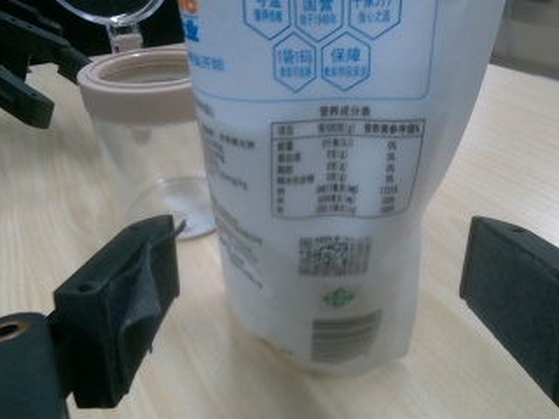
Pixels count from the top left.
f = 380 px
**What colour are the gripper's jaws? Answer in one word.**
Black

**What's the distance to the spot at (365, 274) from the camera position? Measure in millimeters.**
Approx. 120 mm

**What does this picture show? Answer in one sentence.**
It shows a printed plastic bag standing on a table in front of a gripper, with an open clear jar behind it.

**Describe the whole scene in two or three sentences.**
A mostly white plastic pouch with blue and black printing stands on a light wood-grain table, between the dark jaws of a gripper. Behind it to the left is an empty clear jar with its lid flipped open. More dark equipment is partly visible at the upper left.

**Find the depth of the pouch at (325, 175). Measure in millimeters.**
Approx. 102 mm

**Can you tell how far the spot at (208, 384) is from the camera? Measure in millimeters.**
Approx. 159 mm

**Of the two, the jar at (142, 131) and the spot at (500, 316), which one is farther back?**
The jar at (142, 131)

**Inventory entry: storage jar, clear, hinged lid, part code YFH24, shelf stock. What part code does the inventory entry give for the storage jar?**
The part code is YFH24.

